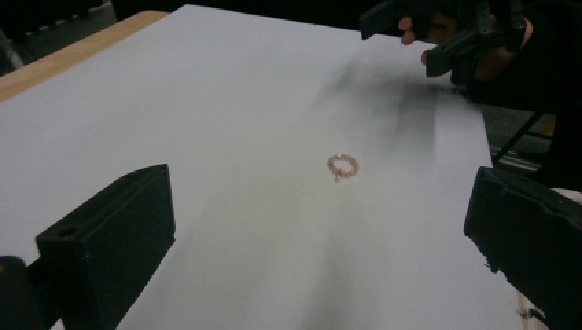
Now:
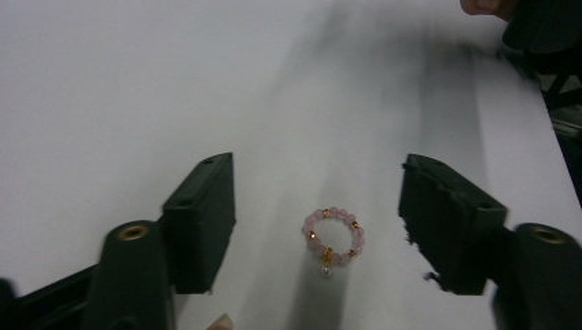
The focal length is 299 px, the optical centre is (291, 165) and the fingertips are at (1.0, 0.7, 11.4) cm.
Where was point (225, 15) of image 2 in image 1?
[284, 71]
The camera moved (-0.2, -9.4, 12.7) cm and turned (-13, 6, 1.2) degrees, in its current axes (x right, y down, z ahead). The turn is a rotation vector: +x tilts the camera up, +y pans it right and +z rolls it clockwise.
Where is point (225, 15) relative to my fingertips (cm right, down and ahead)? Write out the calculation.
Same point in image 1: (284, 71)
Lens distortion: small, but the parallax is too slight for a reliable depth
Estimated depth: about 22.8 cm
Right of the camera = (x - centre x) * depth / focal length = (225 - 291) * 22.8 / 299 = -5.0 cm
Down from the camera = (y - centre y) * depth / focal length = (15 - 165) * 22.8 / 299 = -11.4 cm
From the fingertips = (right, down, depth) - fingertips = (-5.0, -11.4, 22.8) - (1.0, 0.7, 11.4) = (-6.0, -12.1, 11.4) cm
Between the fingers? no
